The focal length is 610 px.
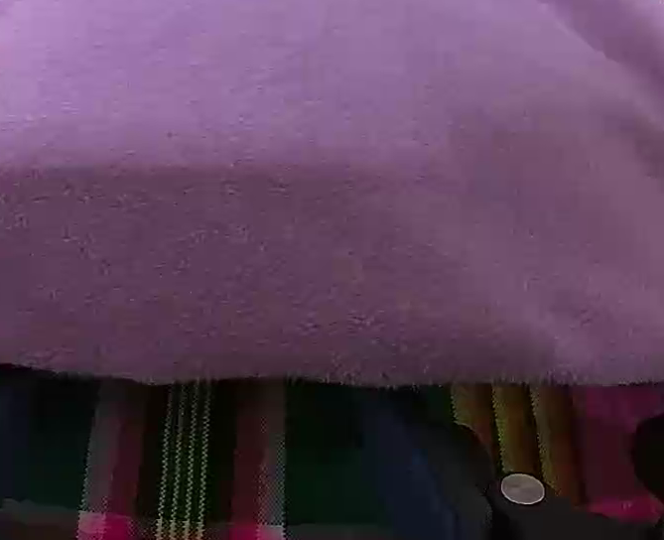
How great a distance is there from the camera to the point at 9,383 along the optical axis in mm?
92

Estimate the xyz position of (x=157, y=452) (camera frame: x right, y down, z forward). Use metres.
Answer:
(-0.033, 0.037, 0.115)

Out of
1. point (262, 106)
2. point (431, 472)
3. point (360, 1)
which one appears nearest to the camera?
point (431, 472)

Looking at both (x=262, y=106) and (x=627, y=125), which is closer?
(x=262, y=106)

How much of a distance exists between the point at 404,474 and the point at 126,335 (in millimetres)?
50

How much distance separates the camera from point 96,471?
11.0 cm

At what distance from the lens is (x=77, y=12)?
122 millimetres

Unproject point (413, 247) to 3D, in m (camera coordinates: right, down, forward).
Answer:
(0.014, -0.004, 0.107)

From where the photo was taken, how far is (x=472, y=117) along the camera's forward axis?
127mm

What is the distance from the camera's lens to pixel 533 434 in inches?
5.19

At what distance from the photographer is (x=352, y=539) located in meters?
0.113

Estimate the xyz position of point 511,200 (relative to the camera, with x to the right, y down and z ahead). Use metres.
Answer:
(0.036, -0.013, 0.119)

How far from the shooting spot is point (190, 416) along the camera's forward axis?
12.0 cm

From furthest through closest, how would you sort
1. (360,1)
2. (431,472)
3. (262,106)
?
(360,1) > (262,106) > (431,472)

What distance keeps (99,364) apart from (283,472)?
4.5 centimetres

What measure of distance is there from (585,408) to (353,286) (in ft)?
0.246

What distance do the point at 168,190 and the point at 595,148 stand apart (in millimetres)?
99

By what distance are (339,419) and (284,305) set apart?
38 millimetres

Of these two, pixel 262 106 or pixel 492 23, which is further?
pixel 492 23

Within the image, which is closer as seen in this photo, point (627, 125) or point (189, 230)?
point (189, 230)

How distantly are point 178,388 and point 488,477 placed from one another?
6.7 centimetres

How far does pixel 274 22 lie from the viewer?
0.128 meters

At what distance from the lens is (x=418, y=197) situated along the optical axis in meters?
0.112
